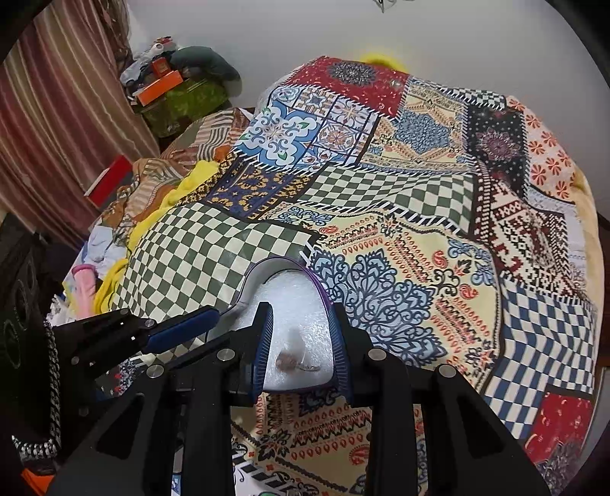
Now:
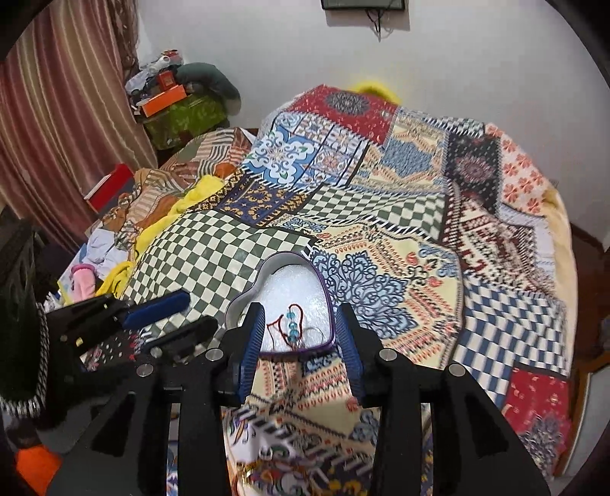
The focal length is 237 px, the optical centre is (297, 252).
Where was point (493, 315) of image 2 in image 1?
[532, 333]
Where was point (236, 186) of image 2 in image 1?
[228, 171]
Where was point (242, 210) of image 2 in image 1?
[232, 200]
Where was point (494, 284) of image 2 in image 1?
[531, 288]
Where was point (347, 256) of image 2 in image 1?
[358, 257]
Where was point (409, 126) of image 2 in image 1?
[423, 96]
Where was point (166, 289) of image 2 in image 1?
[148, 300]
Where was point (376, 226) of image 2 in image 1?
[393, 216]
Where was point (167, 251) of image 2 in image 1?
[149, 254]
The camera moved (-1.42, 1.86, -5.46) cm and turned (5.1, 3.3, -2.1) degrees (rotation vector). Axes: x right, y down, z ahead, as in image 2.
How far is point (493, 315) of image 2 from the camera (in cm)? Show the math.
Match in image 1: (532, 333)
Lens distortion: too large to triangulate
Estimated depth: about 16.3 cm
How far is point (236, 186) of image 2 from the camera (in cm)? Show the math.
Match in image 1: (228, 171)
Lens distortion: too large to triangulate
Estimated depth: about 38.1 cm
